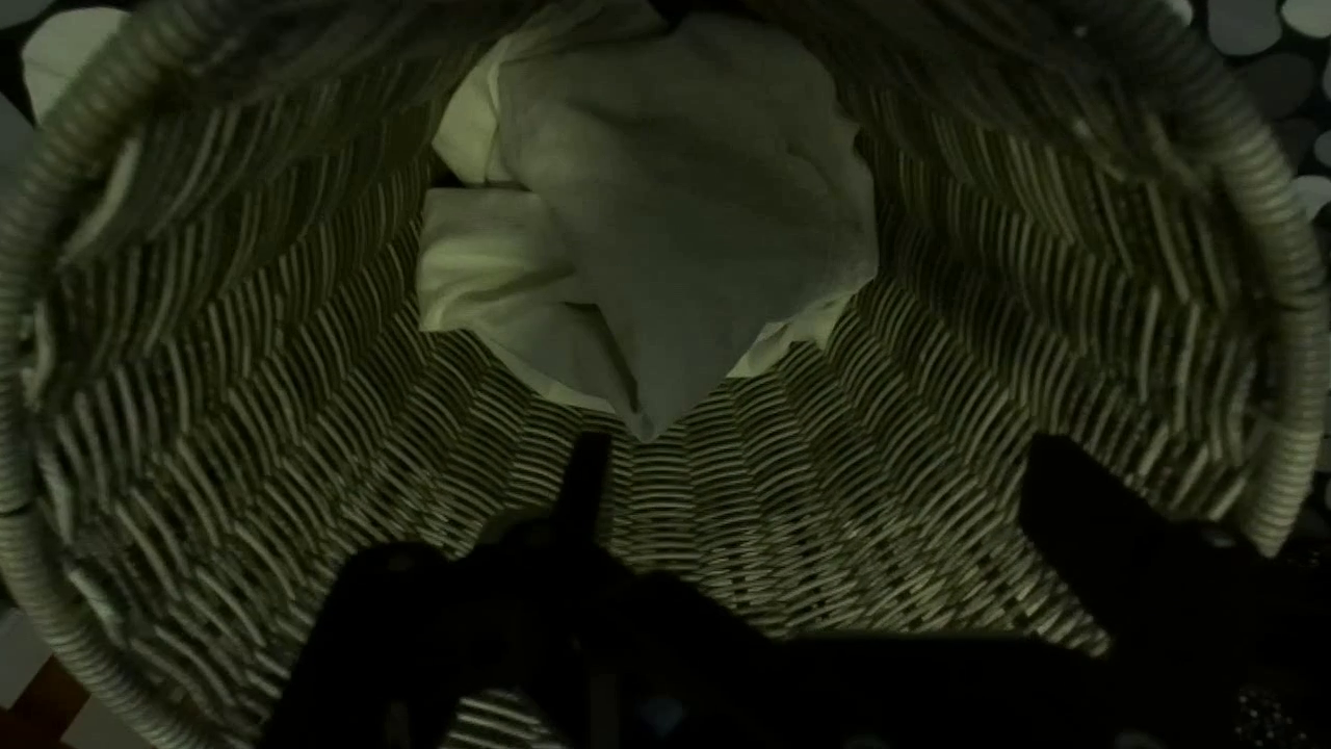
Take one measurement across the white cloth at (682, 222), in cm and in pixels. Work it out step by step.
Real size ≈ 18.7 cm
Opposite edges: (444, 119), (850, 295)
Size in the image = sqrt((850 - 444)^2 + (295 - 119)^2) = 443 px
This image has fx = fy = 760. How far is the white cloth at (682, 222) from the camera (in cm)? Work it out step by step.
Depth = focal length * real size / size in the image = 760 * 18.7 / 443 = 32.1 cm
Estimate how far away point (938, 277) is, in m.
0.29
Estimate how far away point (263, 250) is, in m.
0.21
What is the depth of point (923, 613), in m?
0.28
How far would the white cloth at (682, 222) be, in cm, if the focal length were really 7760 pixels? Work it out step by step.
Depth = focal length * real size / size in the image = 7760 * 18.7 / 443 = 327.6 cm
